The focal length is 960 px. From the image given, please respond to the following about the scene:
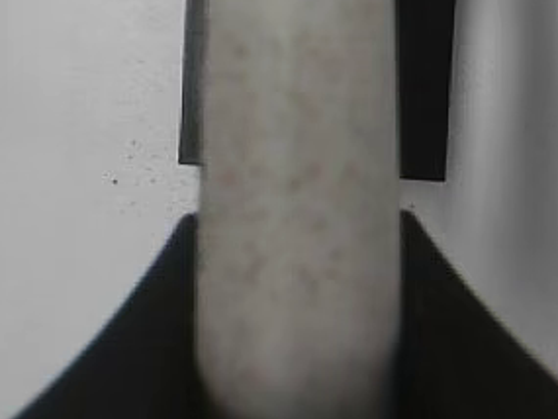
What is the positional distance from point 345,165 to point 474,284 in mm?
204

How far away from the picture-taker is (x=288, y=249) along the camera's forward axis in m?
0.089

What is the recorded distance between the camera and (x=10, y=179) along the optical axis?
295mm

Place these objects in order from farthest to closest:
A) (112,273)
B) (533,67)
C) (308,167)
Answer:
(112,273) → (533,67) → (308,167)

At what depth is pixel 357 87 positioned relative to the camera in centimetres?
9.1

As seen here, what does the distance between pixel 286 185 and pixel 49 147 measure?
21.6cm

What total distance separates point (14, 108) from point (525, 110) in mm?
152

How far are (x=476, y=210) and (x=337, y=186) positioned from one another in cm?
19.9

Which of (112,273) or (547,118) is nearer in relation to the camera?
(547,118)

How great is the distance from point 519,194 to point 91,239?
5.06 inches

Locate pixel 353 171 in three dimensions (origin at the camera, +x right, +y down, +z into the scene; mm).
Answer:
(7, -4, 90)

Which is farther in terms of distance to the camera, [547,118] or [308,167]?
[547,118]

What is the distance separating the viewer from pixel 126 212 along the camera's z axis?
0.963ft

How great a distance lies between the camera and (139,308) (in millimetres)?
98

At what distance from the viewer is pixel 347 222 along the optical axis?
0.294 ft

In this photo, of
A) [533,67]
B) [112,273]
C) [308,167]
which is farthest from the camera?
[112,273]

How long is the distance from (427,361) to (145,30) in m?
0.215

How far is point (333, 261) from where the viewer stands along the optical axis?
0.292 feet

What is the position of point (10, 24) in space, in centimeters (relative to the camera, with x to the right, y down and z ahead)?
(-8.0, -5.5, 28.6)

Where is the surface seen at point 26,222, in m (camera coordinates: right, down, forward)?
(-0.076, 0.003, 0.297)

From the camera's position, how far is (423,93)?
0.273 metres

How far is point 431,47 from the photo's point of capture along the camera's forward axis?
27.0 centimetres
